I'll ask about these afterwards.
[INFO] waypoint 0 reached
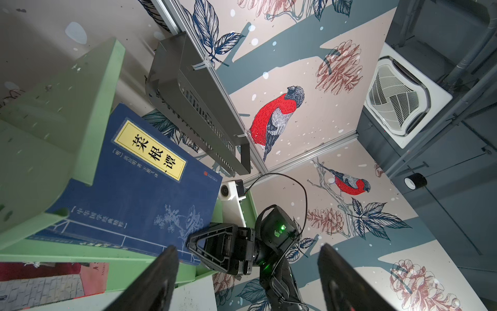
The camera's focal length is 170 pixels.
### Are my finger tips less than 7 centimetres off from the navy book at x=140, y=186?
Nope

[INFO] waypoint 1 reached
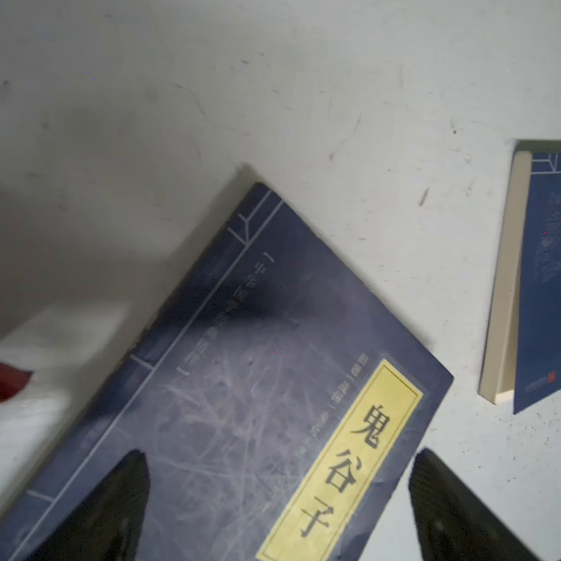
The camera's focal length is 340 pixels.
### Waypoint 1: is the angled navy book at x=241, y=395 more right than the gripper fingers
Nope

